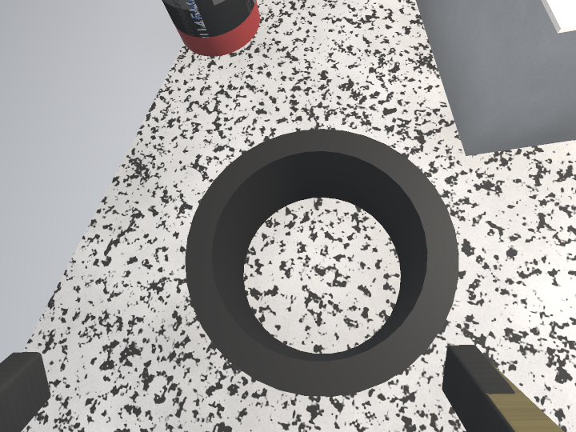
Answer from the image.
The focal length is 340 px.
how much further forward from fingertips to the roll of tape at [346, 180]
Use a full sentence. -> The approach-axis offset between the TCP and the roll of tape is 76 mm.
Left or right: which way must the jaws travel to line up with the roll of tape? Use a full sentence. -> Compared with the jaws, the roll of tape is off to the right.
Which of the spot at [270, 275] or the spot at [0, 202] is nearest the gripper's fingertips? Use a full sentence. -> Comparing distances from the fingertips to the spot at [270, 275] and to the spot at [0, 202], the shorter one belongs to the spot at [270, 275].
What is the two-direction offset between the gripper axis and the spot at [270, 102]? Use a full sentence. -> The in-plane displacement between the gripper axis and the spot at [270, 102] amounts to 1 mm right and 74 mm up.
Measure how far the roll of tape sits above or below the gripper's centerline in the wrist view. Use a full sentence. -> In the tool frame, the up-or-down offset from the tool line to the roll of tape is 37 mm up.
